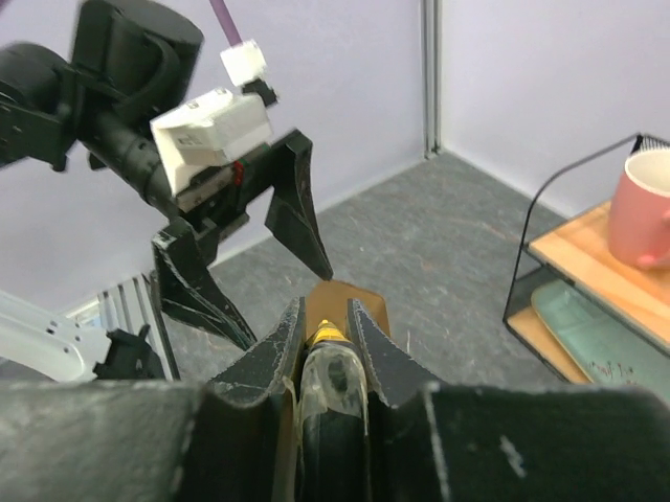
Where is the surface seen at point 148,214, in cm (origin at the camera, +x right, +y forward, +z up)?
(-34.7, 76.5, 7.0)

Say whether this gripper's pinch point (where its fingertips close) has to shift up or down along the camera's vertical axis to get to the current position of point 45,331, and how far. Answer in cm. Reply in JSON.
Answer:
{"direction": "down", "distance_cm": 6.5}

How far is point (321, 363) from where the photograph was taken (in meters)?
0.09

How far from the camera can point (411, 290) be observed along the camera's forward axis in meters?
0.68

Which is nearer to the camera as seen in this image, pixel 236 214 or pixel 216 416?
pixel 216 416

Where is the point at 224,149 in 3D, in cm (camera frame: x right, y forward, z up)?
(-5.5, 20.8, 5.3)

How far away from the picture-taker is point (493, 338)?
1.925ft

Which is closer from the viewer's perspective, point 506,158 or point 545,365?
point 545,365

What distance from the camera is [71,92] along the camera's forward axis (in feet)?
0.91

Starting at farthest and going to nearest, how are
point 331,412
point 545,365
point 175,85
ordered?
point 545,365 > point 175,85 > point 331,412

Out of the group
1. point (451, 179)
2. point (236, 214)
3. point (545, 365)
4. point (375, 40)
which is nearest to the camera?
point (236, 214)

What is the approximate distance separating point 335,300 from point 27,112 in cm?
27.2

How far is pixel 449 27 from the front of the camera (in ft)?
2.63

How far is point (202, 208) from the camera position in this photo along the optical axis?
271 mm

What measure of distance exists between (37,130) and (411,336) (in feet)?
1.67

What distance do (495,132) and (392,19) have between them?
301 millimetres

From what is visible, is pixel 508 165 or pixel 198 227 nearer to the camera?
pixel 198 227

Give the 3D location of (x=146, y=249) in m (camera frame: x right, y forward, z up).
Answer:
(-0.368, 0.801, 0.005)

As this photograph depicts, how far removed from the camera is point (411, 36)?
0.83m

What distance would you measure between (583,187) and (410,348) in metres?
0.42

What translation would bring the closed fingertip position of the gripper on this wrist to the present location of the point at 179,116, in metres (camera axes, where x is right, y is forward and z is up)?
(-0.078, 0.063, 0.091)

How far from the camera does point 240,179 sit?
278 mm

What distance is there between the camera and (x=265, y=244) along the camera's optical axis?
82.6 centimetres

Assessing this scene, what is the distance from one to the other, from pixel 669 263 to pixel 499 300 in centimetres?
25.0

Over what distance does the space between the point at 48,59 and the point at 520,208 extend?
73.9 centimetres

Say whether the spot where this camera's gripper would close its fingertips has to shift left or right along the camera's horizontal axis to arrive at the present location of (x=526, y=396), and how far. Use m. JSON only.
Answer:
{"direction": "right", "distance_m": 0.018}

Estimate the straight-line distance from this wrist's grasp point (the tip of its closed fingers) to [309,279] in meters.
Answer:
0.59
